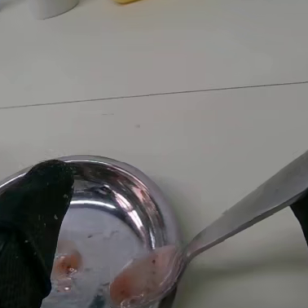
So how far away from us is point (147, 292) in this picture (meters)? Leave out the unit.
0.143
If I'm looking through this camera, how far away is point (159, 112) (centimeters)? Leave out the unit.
26.3
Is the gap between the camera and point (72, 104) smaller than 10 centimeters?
no
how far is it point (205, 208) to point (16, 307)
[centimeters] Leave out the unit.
13.5
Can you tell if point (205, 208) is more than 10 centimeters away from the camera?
yes
